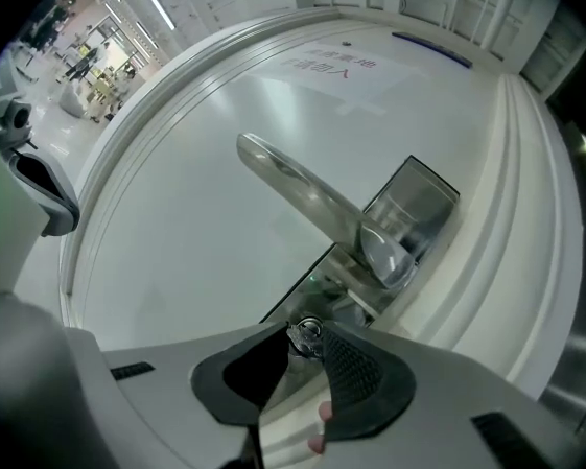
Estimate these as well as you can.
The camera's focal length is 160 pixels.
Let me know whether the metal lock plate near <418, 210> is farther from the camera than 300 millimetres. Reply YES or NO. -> NO
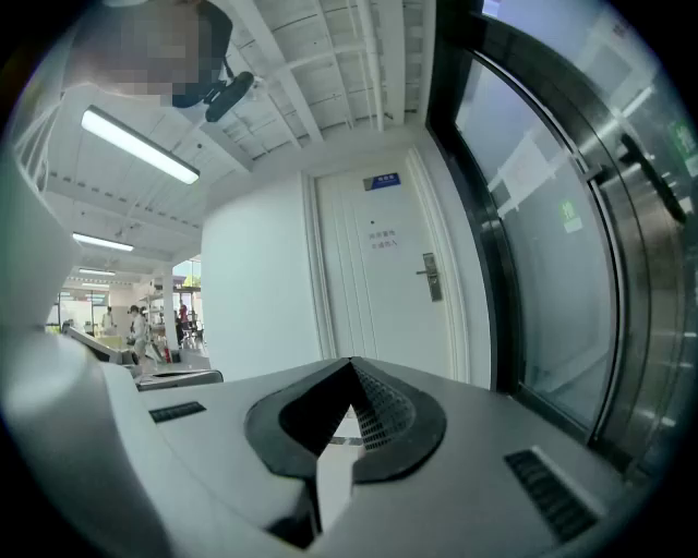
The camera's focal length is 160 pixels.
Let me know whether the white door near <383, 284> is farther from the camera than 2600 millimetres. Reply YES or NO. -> NO
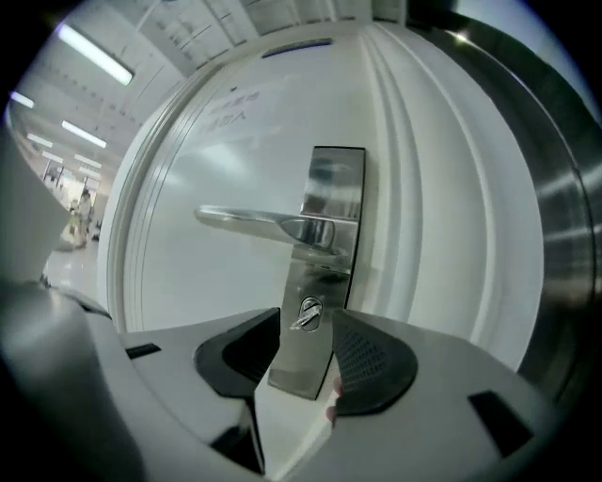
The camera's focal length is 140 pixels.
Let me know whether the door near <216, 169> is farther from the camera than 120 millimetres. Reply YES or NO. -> YES
